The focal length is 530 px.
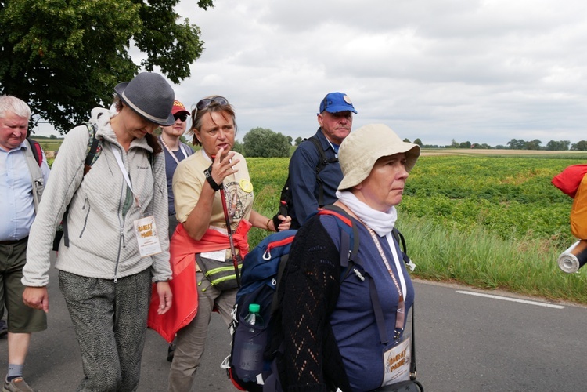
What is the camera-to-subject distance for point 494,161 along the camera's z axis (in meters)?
54.1

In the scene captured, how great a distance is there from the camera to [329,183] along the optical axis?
12.6 feet

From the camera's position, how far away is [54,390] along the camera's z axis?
3723mm

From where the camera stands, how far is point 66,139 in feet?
7.79

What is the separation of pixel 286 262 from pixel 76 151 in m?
1.14

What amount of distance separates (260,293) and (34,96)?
63.8ft

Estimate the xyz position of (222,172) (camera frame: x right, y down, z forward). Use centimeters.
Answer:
(-34, -11, 254)

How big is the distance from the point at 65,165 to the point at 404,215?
9.76m

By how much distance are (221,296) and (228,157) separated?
87cm

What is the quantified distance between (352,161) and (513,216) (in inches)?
486

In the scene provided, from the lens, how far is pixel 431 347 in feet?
14.9

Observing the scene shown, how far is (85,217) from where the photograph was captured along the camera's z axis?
2.42 meters

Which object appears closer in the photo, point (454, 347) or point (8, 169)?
point (8, 169)

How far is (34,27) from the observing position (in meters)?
15.0

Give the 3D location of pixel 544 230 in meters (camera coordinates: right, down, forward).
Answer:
(5.43, 0.74, 11.36)

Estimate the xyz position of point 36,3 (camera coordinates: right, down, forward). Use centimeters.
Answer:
(-713, -533, 1457)

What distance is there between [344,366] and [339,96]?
2.63 m

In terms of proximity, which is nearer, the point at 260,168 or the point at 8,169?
the point at 8,169

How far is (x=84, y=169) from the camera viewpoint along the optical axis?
2404 millimetres

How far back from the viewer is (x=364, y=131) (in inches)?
80.0

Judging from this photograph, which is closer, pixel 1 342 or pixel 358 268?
pixel 358 268

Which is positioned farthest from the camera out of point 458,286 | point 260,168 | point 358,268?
point 260,168

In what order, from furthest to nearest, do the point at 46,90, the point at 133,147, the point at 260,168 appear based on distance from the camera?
the point at 260,168, the point at 46,90, the point at 133,147
